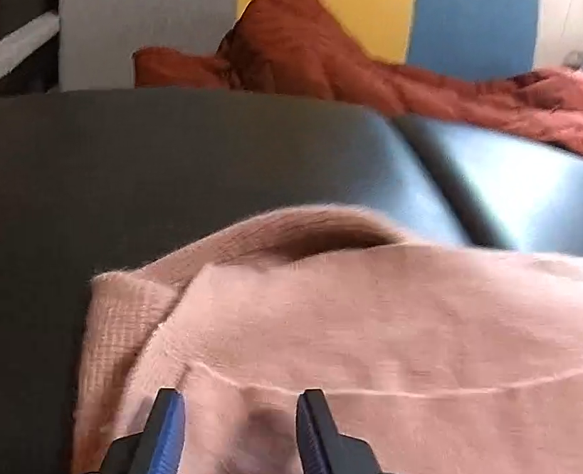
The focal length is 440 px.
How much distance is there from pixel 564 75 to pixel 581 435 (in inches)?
36.94

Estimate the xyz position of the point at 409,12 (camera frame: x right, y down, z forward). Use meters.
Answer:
(0.268, -0.492, 0.850)

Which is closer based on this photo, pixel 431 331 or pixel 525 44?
pixel 431 331

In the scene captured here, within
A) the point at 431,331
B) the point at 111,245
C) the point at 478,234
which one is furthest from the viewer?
the point at 478,234

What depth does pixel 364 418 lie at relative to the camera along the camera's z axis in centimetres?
12.8

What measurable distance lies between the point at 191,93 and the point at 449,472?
38.2 centimetres

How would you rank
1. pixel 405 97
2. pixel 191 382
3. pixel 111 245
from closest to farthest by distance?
pixel 191 382 → pixel 111 245 → pixel 405 97

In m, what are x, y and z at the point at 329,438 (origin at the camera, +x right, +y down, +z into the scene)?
(0.009, 0.045, 0.091)

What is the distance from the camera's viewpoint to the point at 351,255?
18.5 cm

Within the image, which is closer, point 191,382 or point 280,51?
point 191,382

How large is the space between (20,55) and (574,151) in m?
0.874

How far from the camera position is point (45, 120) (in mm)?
331

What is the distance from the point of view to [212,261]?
176 millimetres

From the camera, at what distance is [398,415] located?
0.423 feet

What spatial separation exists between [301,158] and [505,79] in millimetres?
864

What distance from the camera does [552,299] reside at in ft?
0.580

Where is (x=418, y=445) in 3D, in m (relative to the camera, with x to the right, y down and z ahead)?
(0.041, 0.063, 0.121)

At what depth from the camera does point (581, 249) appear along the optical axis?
1.016 feet

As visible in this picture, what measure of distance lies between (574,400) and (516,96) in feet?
2.873

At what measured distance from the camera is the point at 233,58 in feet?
2.211

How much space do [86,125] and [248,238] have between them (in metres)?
0.232

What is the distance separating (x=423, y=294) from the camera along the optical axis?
170 millimetres

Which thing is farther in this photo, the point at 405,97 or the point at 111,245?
the point at 405,97
